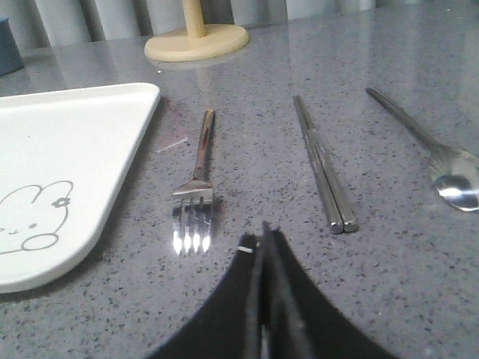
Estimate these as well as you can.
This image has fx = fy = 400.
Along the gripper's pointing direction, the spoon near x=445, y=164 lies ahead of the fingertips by 14.2 cm.
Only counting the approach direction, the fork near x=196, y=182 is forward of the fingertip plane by 14.3 cm.
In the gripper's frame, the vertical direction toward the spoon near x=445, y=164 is down.
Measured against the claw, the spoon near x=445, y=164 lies right.
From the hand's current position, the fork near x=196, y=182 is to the left.
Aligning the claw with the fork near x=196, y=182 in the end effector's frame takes 4.4 cm left and 3.9 cm down.
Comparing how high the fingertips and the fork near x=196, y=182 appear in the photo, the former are lower.
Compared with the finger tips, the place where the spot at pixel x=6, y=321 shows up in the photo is lower.
